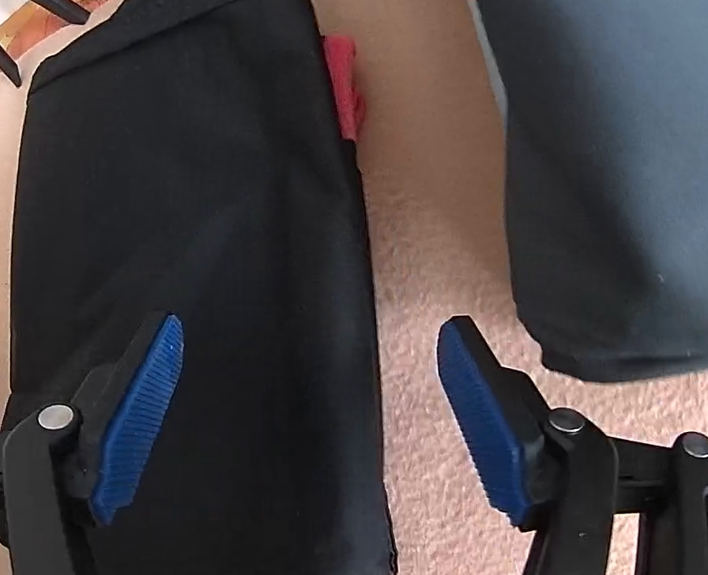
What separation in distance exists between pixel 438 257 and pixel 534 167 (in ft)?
0.228

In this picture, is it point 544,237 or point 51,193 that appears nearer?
point 544,237

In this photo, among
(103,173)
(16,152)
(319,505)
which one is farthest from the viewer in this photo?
(16,152)

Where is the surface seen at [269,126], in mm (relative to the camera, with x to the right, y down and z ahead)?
(-28, -53, 152)

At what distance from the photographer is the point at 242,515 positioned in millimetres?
141

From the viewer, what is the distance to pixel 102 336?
0.169 m

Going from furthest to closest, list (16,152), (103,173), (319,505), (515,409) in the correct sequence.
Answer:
(16,152) → (103,173) → (319,505) → (515,409)

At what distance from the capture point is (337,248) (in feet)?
0.470

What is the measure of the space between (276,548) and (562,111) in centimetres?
14.0

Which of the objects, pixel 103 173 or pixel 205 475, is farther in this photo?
pixel 103 173

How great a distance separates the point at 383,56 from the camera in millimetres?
173

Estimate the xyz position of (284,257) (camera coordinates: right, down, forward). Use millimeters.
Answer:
(-21, -9, 148)

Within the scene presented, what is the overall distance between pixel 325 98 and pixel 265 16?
0.041 meters

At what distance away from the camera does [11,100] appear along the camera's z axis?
281 millimetres

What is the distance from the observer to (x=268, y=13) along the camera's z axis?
0.150m

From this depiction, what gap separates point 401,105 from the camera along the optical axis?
0.168 metres

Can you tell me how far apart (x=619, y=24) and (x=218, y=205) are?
132mm

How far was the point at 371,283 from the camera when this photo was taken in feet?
0.494

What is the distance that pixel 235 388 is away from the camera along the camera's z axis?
0.148 m

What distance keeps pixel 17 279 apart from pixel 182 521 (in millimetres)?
134

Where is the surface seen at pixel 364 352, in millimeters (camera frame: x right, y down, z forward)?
(3, 19, 142)

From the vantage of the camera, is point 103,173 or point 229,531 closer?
point 229,531

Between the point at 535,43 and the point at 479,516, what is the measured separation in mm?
132
